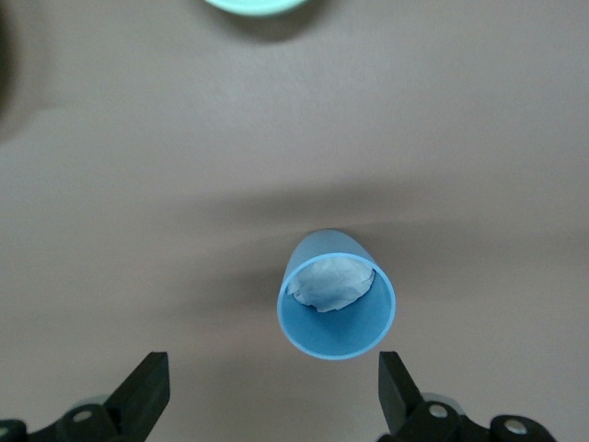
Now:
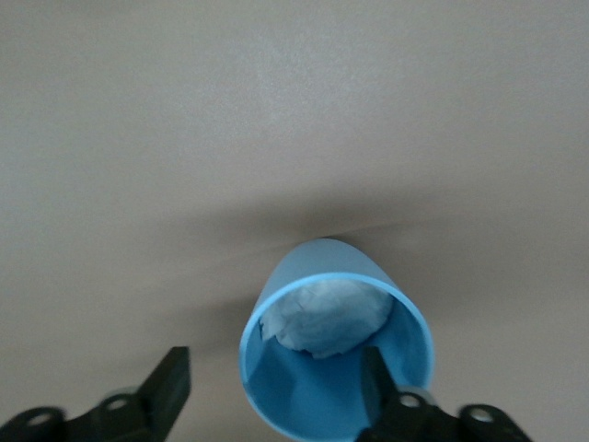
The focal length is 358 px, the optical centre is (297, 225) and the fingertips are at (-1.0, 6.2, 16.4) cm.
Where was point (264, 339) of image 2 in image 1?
[287, 295]
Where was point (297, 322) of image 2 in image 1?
[308, 286]
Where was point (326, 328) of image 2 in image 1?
[328, 291]
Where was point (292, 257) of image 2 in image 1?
[308, 241]
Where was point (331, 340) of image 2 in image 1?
[330, 299]
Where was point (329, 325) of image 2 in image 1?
[330, 289]
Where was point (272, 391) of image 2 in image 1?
[293, 327]
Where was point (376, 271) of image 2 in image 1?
[366, 253]
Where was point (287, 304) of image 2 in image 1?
[303, 273]
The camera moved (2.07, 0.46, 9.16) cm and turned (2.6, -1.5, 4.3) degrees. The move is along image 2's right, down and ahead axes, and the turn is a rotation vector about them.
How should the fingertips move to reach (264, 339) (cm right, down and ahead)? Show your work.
Match in image 1: (287, 295)
Lens distortion: small
Corrected for the turn = (287, 295) rotated by (-2.6, 1.5, -4.3) degrees = (302, 312)
Parallax in x = 302 - 264 = 38 px
Pixels from centre = 302 - 297 = 5 px
Depth = (focal length · move right - pixels from centre · move ahead) / parallax = (358 · 2.07 - 5 · 9.16) / 38 = (741.06 - 45.8) / 38 = 695.26 / 38 = 18.3 cm
Right of the camera = (x - centre x) · depth / focal length = (264 - 297) · 18.3 / 358 = -1.7 cm
Down from the camera = (y - centre y) · depth / focal length = (339 - 225) · 18.3 / 358 = 5.8 cm
From the fingertips = (right, down, depth) - fingertips = (-1.7, 5.8, 18.3) - (-1.0, 6.2, 16.4) = (-0.7, -0.4, 1.9) cm
Would closing now pinch that exact spot? no
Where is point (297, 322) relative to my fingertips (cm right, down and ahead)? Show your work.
Match in image 1: (308, 286)
Lens distortion: small
Corrected for the turn = (308, 286) rotated by (-2.6, 1.5, -4.3) degrees = (323, 302)
Parallax in x = 323 - 297 = 26 px
Pixels from centre = 323 - 297 = 26 px
Depth = (focal length · move right - pixels from centre · move ahead) / parallax = (358 · 2.07 - 26 · 9.16) / 26 = (741.06 - 238.16) / 26 = 502.9 / 26 = 19.3 cm
Right of the camera = (x - centre x) · depth / focal length = (297 - 297) · 19.3 / 358 = 0.0 cm
Down from the camera = (y - centre y) · depth / focal length = (322 - 225) · 19.3 / 358 = 5.2 cm
From the fingertips = (right, down, depth) - fingertips = (0.0, 5.2, 19.3) - (-1.0, 6.2, 16.4) = (1.0, -1.0, 2.9) cm
Would closing now pinch that exact spot? no
